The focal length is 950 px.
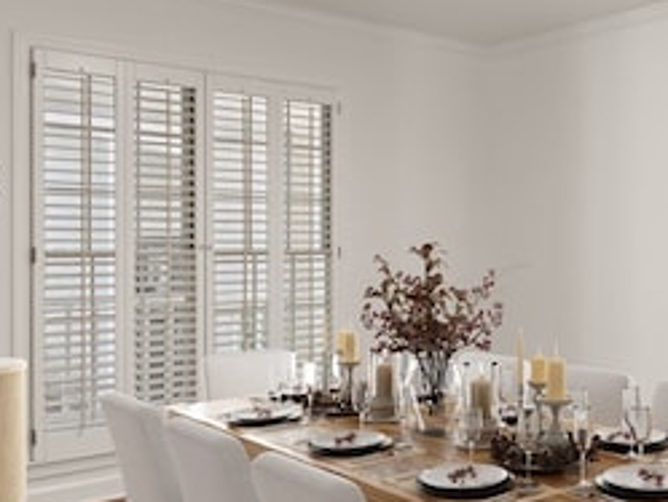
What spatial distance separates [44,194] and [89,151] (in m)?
0.31

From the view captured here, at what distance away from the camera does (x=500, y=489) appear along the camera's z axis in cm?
236

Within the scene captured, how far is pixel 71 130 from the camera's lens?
5.10 m

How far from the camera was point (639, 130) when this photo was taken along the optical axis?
5284 mm

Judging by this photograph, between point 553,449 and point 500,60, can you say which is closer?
point 553,449

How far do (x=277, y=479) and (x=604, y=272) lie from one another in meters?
3.84

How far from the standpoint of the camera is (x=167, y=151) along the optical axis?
5.34 meters

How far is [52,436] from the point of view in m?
5.05

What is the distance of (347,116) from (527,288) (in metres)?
1.59

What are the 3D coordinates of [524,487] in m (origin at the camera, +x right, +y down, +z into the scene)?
(0.49, 0.61, 2.40)

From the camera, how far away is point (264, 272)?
5.60 metres

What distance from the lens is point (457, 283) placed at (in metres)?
6.41

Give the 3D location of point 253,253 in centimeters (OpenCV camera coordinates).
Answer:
(-42, 2, 558)

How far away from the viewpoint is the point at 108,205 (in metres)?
5.19

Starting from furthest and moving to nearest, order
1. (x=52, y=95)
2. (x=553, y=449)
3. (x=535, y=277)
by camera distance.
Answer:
1. (x=535, y=277)
2. (x=52, y=95)
3. (x=553, y=449)

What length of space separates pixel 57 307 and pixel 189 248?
714 mm

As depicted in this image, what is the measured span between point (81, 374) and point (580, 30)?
339cm

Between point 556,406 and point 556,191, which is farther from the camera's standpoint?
point 556,191

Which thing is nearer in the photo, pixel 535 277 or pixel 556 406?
pixel 556 406

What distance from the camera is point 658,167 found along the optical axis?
516 cm

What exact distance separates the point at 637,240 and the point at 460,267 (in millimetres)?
1421

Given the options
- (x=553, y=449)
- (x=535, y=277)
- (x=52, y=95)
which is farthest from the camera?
(x=535, y=277)

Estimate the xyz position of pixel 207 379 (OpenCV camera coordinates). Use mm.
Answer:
(-498, 539, 4147)
